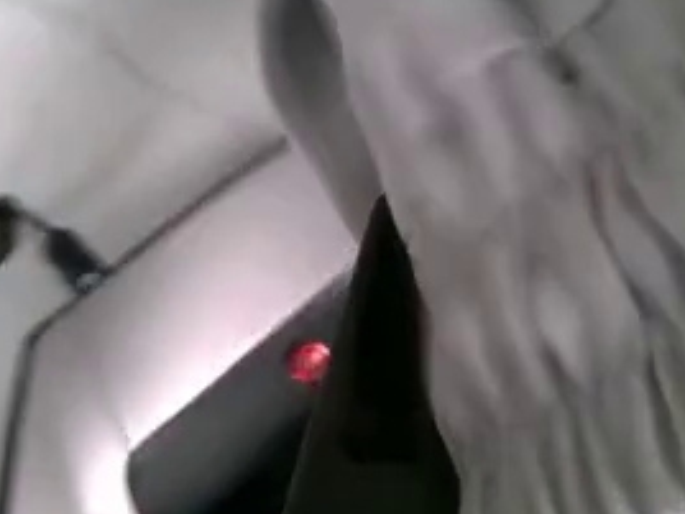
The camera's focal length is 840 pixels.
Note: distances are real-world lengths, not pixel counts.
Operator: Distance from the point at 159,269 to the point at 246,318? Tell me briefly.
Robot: It comes to 0.060 m.
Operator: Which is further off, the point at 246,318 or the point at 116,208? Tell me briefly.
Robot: the point at 116,208
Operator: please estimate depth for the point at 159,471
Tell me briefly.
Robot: That's 0.493 m.
